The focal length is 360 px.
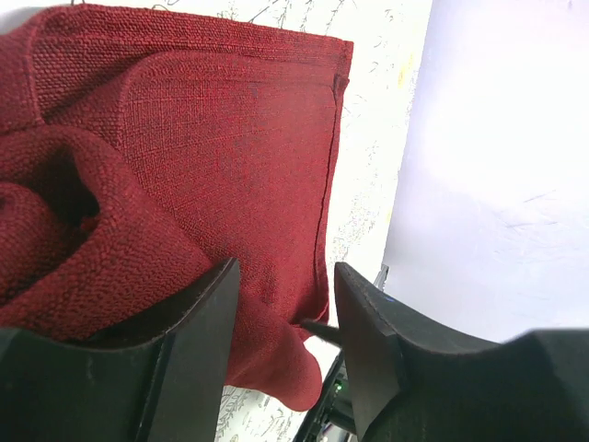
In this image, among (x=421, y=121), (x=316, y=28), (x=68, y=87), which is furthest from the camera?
(x=421, y=121)

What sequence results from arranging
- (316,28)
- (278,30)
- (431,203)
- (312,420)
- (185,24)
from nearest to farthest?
1. (185,24)
2. (278,30)
3. (316,28)
4. (312,420)
5. (431,203)

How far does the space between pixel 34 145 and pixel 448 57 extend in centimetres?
55.7

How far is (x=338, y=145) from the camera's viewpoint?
10.00 inches

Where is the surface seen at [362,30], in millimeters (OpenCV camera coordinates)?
(53, -137, 254)

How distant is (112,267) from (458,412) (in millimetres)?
75

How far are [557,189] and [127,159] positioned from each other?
0.602 m

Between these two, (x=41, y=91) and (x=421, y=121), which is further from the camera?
(x=421, y=121)

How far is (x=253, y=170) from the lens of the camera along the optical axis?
16.4cm

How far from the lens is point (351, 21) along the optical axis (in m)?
0.231

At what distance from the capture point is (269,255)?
0.195 m

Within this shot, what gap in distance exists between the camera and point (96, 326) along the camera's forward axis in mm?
86

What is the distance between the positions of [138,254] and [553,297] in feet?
2.272

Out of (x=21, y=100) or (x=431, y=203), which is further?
(x=431, y=203)

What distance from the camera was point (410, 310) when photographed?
0.092 m

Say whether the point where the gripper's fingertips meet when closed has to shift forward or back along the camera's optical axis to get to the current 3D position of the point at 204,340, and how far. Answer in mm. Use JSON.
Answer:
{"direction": "back", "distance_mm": 54}

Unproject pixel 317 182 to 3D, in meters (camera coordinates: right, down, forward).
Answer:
(0.020, -0.028, 0.241)

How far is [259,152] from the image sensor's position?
165mm

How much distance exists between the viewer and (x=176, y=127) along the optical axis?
4.54 inches

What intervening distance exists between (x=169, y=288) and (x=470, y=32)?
1.788 feet

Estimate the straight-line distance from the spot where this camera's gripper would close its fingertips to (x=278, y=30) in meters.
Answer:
0.101

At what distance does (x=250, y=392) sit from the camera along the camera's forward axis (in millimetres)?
243

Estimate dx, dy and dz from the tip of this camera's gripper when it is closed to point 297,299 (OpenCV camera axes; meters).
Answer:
(0.009, 0.034, 0.100)

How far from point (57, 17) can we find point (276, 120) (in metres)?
0.106

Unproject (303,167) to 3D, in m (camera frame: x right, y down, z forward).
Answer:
(0.009, -0.034, 0.213)

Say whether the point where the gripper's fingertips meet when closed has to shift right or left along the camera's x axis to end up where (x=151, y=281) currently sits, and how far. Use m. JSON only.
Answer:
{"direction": "left", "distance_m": 0.035}

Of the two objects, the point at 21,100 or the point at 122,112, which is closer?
the point at 21,100
